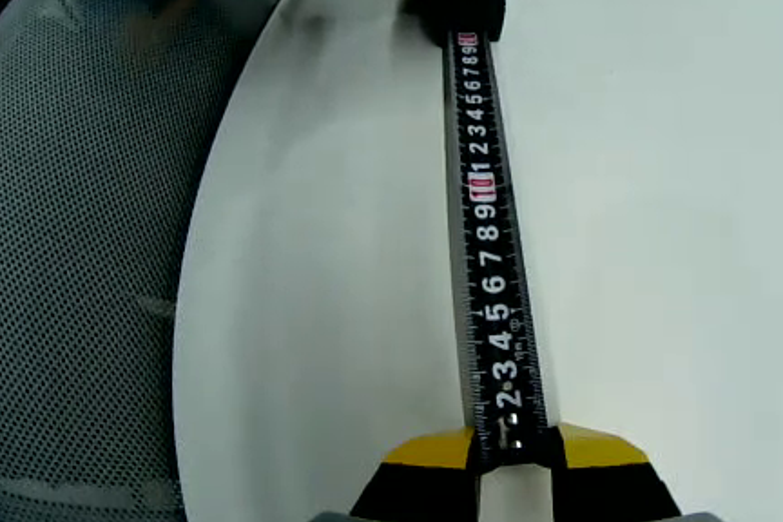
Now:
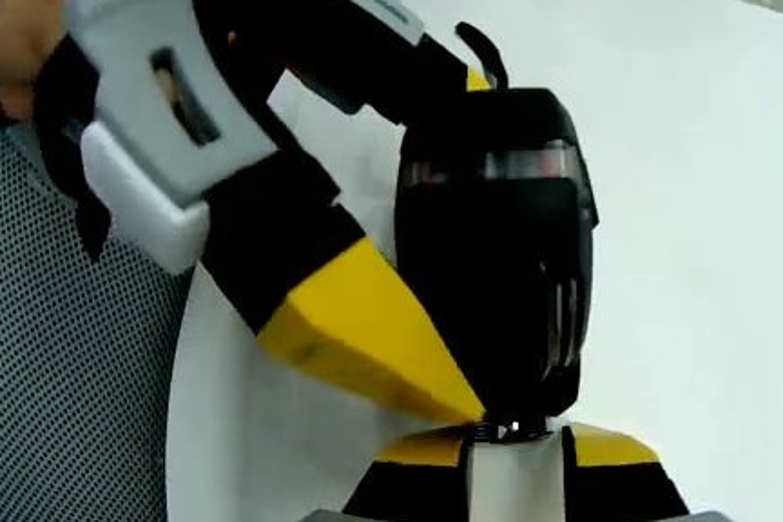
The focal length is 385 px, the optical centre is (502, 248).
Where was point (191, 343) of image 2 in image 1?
[250, 78]
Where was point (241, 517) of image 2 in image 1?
[271, 150]
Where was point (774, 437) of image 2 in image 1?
[662, 83]
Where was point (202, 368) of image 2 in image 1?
[258, 85]
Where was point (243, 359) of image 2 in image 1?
[292, 69]
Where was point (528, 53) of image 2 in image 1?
out of view
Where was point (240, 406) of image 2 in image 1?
[286, 90]
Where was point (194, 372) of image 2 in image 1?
[252, 89]
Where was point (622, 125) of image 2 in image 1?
out of view
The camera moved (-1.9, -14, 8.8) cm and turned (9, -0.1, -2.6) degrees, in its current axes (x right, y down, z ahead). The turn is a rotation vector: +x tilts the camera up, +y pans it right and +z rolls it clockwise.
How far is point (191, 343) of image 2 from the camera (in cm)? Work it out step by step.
In image 1: (250, 78)
Lens distortion: too large to triangulate
Depth by eye ~ 13.8 cm
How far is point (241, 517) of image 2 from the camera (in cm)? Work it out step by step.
In image 1: (271, 150)
Lens distortion: too large to triangulate
Depth by eye ~ 9.9 cm
